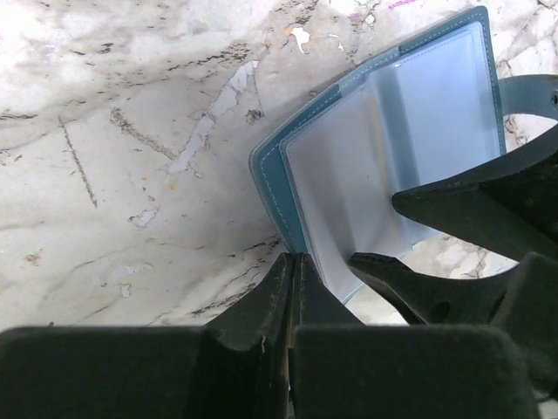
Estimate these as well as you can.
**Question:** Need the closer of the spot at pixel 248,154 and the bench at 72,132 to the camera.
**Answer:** bench at 72,132

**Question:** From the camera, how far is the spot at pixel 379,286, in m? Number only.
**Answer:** 0.160

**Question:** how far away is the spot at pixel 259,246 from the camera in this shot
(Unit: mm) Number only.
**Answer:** 173

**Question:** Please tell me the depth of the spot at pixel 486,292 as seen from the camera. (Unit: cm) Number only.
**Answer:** 8.9

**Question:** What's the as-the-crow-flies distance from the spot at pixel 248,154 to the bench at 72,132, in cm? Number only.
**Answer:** 6.2

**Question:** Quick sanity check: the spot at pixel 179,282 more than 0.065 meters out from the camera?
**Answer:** Yes.

